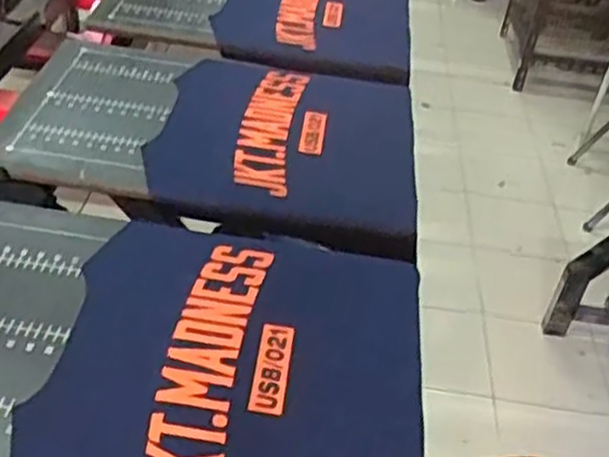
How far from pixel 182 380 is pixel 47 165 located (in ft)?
1.431

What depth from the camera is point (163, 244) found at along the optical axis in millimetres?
929

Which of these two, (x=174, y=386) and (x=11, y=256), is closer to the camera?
(x=174, y=386)

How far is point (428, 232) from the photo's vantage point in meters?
2.691

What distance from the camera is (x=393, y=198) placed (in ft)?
3.502

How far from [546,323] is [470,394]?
1.073 ft

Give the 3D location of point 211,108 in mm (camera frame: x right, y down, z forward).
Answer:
(-151, -192, 1218)

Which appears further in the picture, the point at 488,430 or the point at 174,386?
the point at 488,430

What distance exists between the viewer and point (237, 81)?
1321mm

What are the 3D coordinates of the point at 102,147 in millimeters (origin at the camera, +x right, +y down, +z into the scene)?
(-296, -117, 1095)

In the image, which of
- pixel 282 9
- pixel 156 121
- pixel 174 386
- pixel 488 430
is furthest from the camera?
pixel 488 430

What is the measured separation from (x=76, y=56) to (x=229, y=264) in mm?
604

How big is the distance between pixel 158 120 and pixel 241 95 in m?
0.171

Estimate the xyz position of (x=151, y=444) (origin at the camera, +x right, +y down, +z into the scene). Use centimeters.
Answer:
(-14.1, 19.9, 68.5)

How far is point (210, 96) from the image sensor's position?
4.133ft

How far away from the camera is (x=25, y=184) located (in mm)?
1027

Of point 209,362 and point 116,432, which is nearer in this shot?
point 116,432

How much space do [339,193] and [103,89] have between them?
1.428 feet

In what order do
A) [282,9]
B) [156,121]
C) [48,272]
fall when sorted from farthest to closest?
1. [282,9]
2. [156,121]
3. [48,272]

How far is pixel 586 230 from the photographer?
2.741m

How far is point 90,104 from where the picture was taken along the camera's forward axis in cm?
119.1

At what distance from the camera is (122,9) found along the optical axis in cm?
151.9

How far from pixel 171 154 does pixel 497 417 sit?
141.1 centimetres
